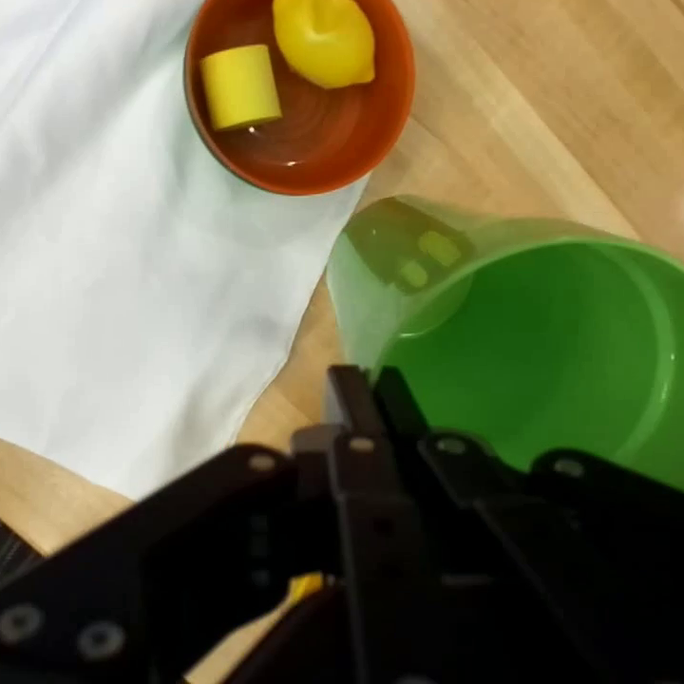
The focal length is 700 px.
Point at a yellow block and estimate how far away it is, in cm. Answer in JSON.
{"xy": [237, 72], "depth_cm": 36.4}
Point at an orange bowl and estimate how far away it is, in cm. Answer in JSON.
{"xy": [301, 155], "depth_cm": 41.6}
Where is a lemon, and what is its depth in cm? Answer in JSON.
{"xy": [322, 27], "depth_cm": 36.3}
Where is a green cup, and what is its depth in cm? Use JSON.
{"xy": [559, 338], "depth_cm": 23.1}
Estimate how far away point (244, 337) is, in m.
0.436
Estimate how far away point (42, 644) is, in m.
0.083
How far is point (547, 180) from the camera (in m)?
0.450
